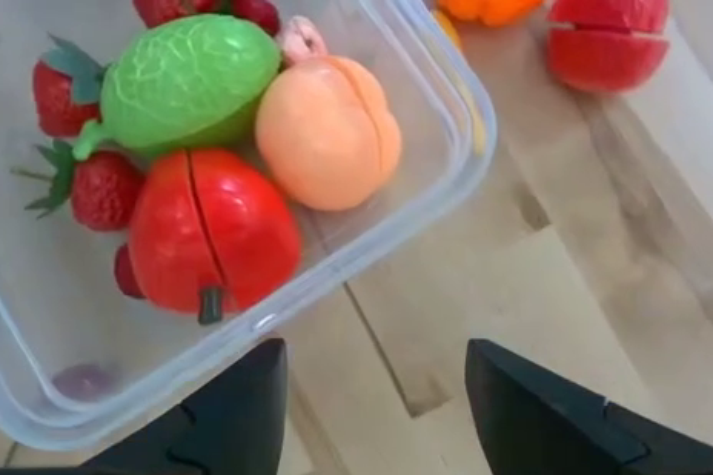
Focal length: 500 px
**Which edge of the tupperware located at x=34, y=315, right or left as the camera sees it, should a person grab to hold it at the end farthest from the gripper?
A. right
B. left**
B

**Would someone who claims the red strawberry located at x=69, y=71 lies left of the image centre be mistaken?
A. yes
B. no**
B

